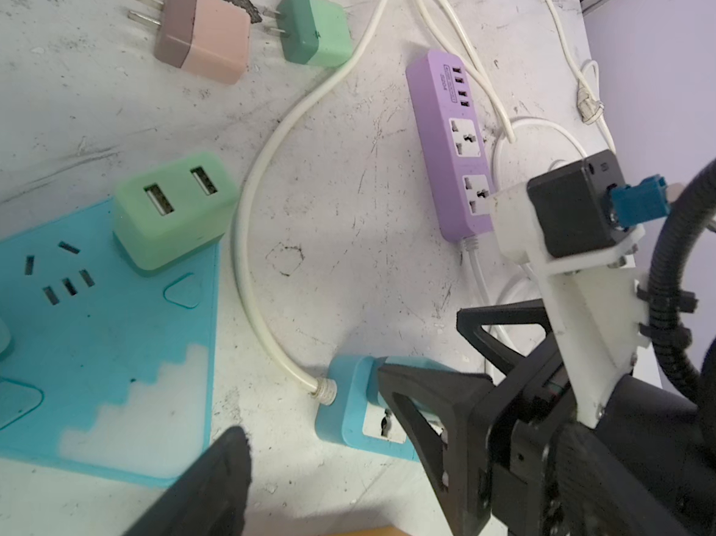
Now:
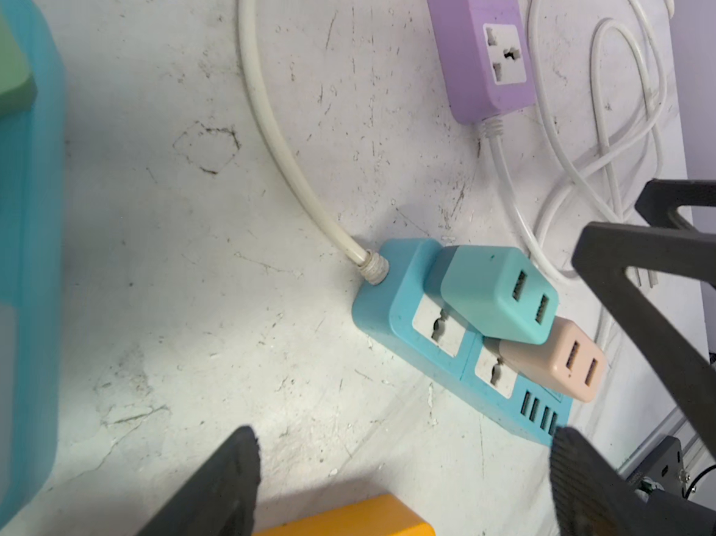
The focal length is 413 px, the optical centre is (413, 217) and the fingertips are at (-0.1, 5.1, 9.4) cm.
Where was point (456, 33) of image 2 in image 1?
[444, 181]
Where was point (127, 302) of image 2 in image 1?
[233, 358]
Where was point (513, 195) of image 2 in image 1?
[486, 293]
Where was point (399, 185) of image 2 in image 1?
[404, 284]
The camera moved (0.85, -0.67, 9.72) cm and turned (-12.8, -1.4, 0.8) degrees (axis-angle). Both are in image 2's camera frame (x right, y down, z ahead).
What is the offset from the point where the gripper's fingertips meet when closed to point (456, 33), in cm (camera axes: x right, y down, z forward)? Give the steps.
Same point in image 1: (444, 181)
Lens distortion: small, but non-square pixels can throw off triangulation
Depth by eye ≈ 24.6 cm
Right of the camera ≈ 2.6 cm
Down from the camera ≈ -10.3 cm
From the fingertips = (right, down, depth) - fingertips = (2.6, -10.3, 24.6) - (-0.1, 5.1, 9.4) = (2.7, -15.4, 15.2) cm
Between the fingers? no
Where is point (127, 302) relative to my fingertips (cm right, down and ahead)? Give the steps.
Same point in image 1: (233, 358)
Lens distortion: small
Corrected for the turn = (233, 358) rotated by (12.8, 1.4, -0.8) degrees = (255, 262)
Shift in x = 255 - 127 = 128 px
Pixels from centre = 255 - 413 = -158 px
Depth = (focal length * move right - pixels from centre * move ahead) / shift = (413 * 0.85 - (-158) * 9.72) / 128 = (351.05 - (-1535.76)) / 128 = 1886.81 / 128 = 14.7 cm
Right of the camera ≈ -10.2 cm
Down from the camera ≈ 2.9 cm
From the fingertips = (right, down, depth) - fingertips = (-10.2, 2.9, 14.7) - (-0.1, 5.1, 9.4) = (-10.1, -2.2, 5.3) cm
Between the fingers? no
